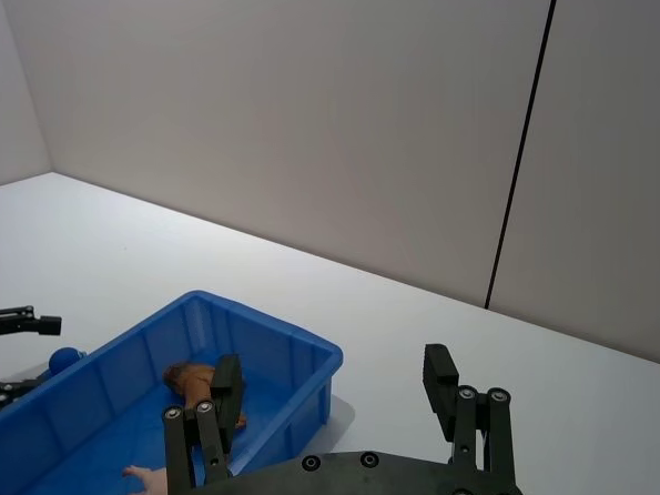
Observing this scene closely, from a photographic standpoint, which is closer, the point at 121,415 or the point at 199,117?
the point at 121,415

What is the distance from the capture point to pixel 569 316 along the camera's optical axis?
0.491 metres

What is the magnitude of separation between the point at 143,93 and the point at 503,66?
1.859 ft

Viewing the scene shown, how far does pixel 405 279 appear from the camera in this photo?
1.946ft

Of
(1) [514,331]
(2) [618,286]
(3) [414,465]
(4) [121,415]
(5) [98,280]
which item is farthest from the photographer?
(5) [98,280]

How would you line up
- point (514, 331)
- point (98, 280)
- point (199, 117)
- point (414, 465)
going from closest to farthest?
point (414, 465) → point (514, 331) → point (98, 280) → point (199, 117)

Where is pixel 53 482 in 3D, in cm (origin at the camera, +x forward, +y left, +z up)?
(32.5, 21.2, -18.0)

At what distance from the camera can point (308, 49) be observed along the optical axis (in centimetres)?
53.7

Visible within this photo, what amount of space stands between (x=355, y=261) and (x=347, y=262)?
0.013 m

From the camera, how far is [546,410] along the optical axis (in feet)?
1.311

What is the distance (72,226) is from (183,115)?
27.0cm

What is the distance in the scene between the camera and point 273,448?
30.4cm

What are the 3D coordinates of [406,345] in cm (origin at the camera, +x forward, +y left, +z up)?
(47.8, -8.3, -10.7)

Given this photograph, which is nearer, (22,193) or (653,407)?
(653,407)

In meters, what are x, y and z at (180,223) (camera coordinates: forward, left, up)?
(0.736, 0.254, 0.041)

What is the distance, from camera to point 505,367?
44.7cm

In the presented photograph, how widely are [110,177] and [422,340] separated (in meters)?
0.724

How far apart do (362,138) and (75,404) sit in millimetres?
412

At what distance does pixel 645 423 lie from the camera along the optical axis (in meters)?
0.386

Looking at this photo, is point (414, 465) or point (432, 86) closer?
point (414, 465)

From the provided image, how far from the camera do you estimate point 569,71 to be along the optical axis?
15.85 inches

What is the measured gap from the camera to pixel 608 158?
0.412 meters

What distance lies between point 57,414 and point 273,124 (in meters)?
0.432
